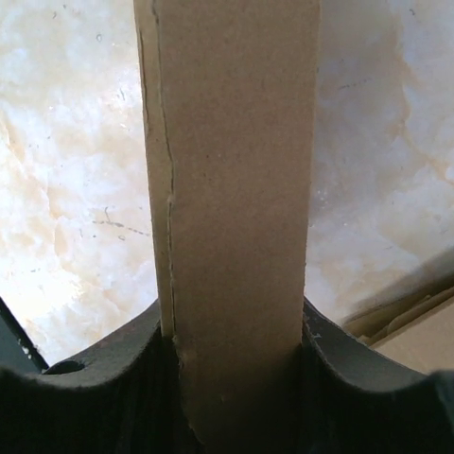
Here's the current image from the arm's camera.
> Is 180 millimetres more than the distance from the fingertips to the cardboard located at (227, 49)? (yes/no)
yes
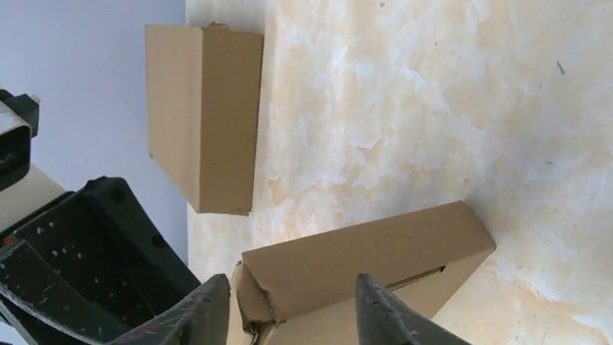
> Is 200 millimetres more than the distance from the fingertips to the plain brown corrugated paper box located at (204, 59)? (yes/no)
no
